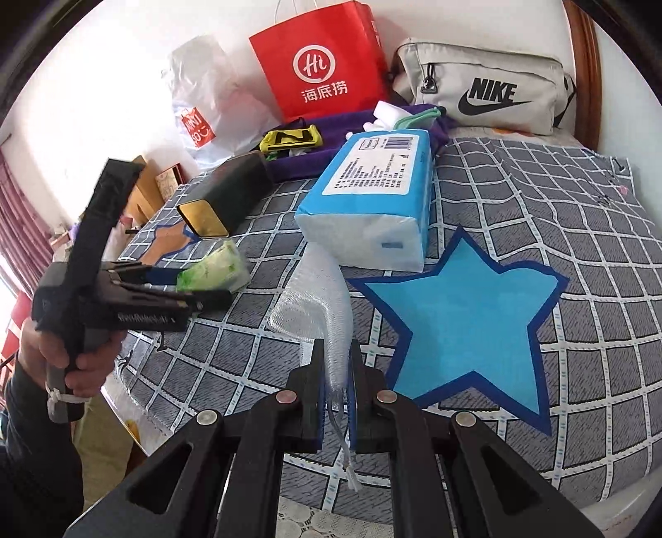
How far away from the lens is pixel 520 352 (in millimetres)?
118

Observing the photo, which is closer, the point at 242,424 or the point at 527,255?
the point at 242,424

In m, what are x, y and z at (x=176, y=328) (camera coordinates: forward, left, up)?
(0.145, 0.108, -0.031)

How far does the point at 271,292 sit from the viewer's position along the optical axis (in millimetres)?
210

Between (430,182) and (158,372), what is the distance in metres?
0.310

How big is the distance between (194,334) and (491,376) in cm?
23.7

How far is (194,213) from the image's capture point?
11.01 inches

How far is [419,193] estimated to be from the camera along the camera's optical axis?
0.159m

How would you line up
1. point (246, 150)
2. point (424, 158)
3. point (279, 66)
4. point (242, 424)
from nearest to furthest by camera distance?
point (242, 424) → point (424, 158) → point (279, 66) → point (246, 150)

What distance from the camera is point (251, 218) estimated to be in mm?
309

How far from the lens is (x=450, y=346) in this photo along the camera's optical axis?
138 mm

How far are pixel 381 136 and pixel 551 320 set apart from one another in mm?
226

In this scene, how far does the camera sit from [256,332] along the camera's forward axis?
7.35 inches

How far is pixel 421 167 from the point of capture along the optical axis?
17.8cm

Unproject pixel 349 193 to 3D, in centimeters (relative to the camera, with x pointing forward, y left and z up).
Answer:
(17.3, -0.9, 6.3)

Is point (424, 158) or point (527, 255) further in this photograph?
point (424, 158)

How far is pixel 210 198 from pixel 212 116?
1.007 ft

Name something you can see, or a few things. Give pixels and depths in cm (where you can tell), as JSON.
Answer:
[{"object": "Nike bag", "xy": [488, 91], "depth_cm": 28.3}, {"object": "blue star", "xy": [464, 315], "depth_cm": 14.8}, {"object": "white mesh bag", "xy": [315, 298]}, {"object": "red bag", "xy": [327, 62], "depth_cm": 34.6}]
